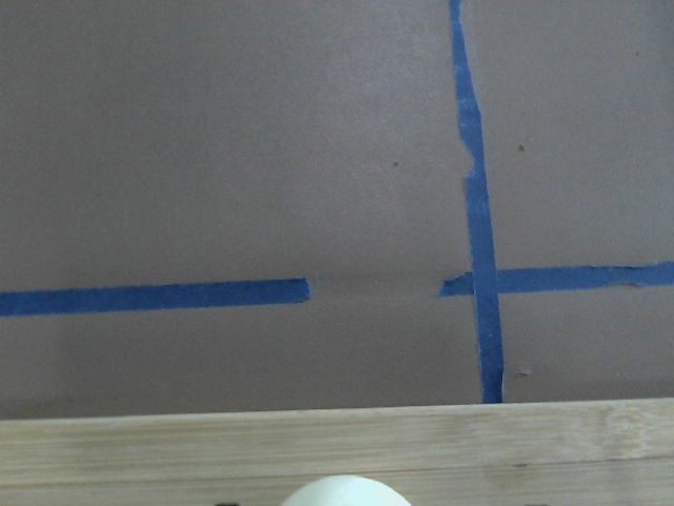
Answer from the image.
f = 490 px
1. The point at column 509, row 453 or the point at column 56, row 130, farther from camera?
The point at column 56, row 130.
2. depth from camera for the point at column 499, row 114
Roughly 21.4 cm.
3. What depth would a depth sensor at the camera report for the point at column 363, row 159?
Roughly 20.8 cm.
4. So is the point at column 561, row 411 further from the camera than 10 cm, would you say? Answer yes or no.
Yes.
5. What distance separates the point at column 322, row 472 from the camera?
Roughly 16.8 cm.
